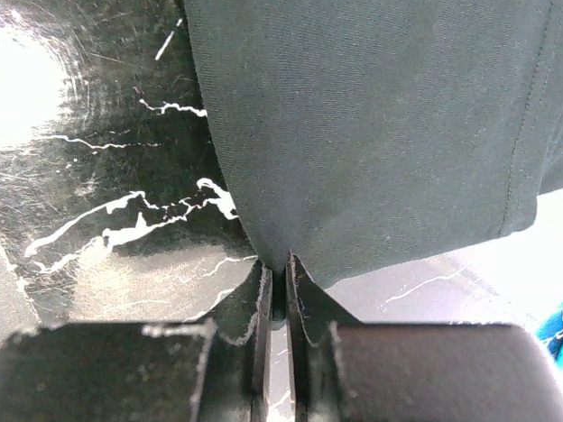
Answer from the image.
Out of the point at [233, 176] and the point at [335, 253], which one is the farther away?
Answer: The point at [335, 253]
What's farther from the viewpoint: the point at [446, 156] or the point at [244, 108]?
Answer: The point at [446, 156]
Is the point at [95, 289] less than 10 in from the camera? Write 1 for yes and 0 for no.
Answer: 1
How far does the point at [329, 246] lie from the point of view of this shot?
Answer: 6.7 in
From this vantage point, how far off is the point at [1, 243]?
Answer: 4.6 in
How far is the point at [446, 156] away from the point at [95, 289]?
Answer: 6.7 in
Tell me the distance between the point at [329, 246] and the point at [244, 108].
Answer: 3.1 in
